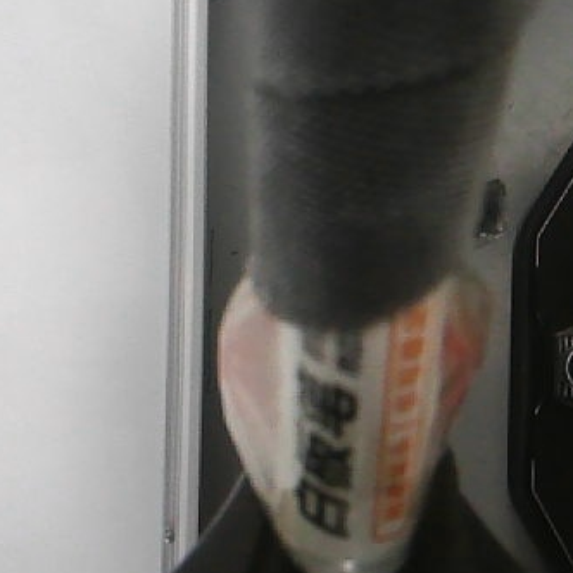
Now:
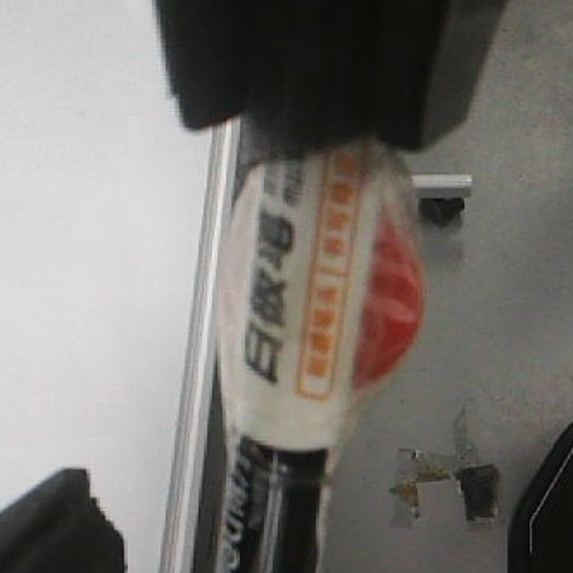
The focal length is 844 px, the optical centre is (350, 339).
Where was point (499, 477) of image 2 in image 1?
[506, 191]
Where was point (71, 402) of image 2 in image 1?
[44, 110]
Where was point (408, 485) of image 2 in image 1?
hidden
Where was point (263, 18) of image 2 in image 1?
moved
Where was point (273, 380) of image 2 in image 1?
moved
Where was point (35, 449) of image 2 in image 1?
[10, 165]
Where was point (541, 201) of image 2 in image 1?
out of view
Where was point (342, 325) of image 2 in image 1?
moved
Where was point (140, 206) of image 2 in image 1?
out of view
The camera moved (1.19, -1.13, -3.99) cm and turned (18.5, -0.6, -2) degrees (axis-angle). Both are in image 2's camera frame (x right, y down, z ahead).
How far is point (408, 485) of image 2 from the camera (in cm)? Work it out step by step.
Match in image 1: hidden, so can't triangulate
Estimated depth ≈ 107.4 cm
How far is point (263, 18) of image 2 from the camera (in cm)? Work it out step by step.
Match in image 1: it moved, so can't triangulate
Estimated depth ≈ 9.0 cm
